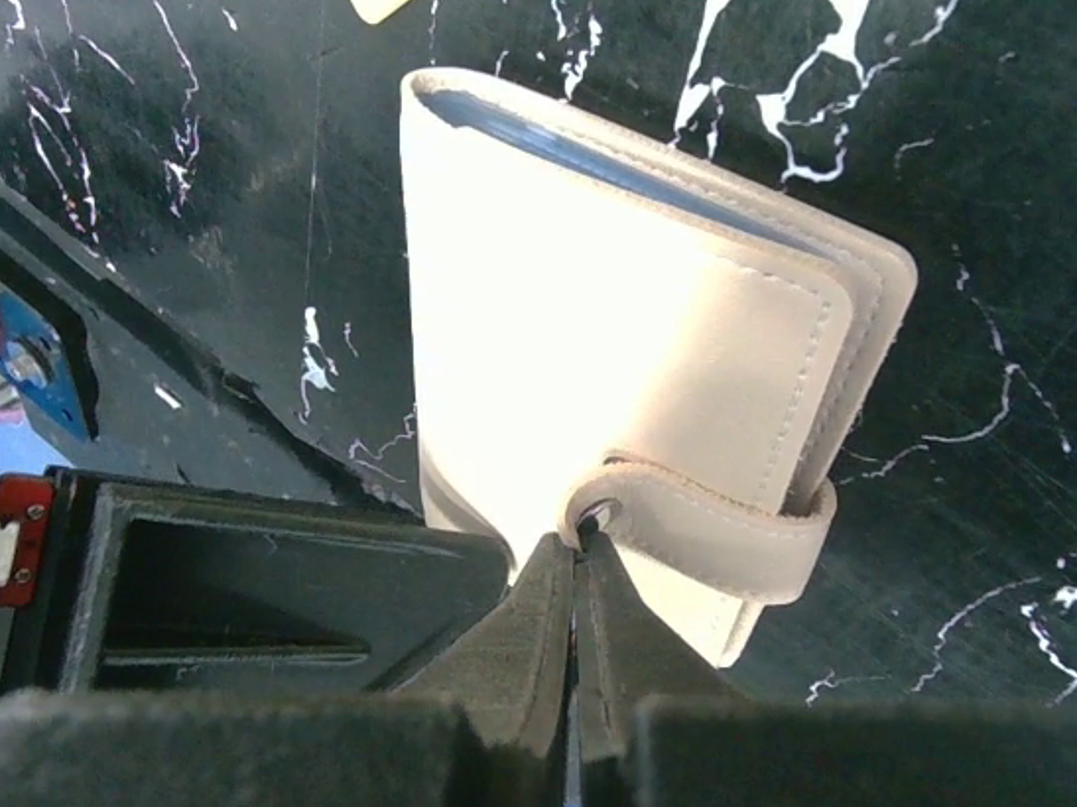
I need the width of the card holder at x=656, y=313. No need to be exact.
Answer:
8 cm
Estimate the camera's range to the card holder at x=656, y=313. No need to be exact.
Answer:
12 cm
